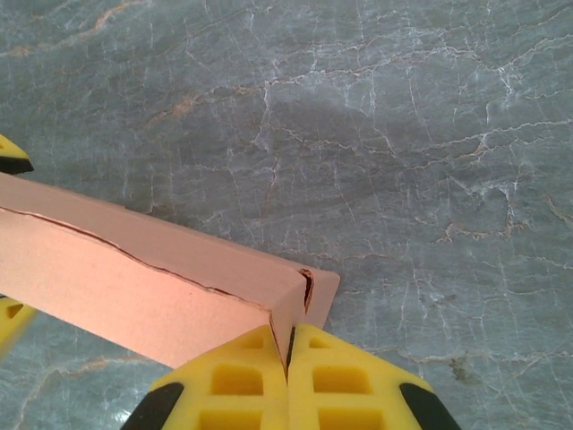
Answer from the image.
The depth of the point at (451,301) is 0.189 m.
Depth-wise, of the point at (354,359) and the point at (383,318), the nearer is the point at (354,359).
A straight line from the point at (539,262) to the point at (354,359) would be 0.164 m long.
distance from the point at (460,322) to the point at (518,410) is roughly 0.048 m
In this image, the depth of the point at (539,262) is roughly 0.184 m.
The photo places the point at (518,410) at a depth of 0.173 m.
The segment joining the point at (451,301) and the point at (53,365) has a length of 0.251 m.
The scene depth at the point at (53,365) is 0.227 m.
